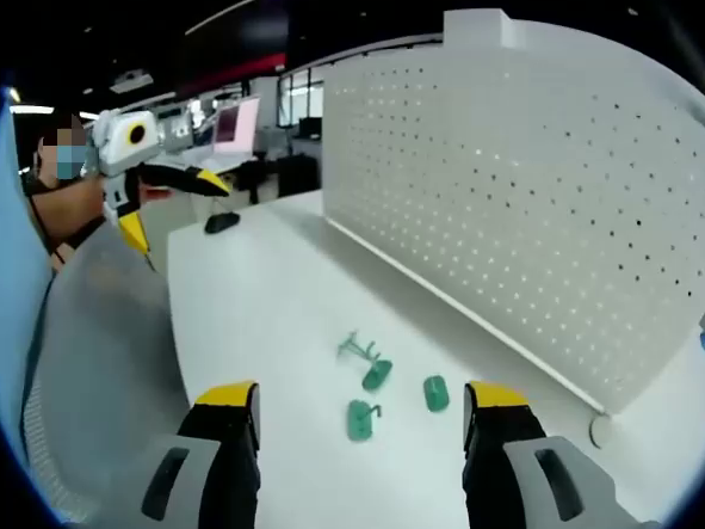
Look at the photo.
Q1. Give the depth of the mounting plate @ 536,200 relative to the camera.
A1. 21.6 cm

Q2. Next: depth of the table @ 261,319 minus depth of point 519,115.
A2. 14.1 cm

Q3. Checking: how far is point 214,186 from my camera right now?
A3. 25.8 cm

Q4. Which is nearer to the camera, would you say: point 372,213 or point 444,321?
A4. point 444,321

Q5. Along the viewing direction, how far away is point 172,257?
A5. 46.5 cm

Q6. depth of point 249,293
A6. 38.0 cm

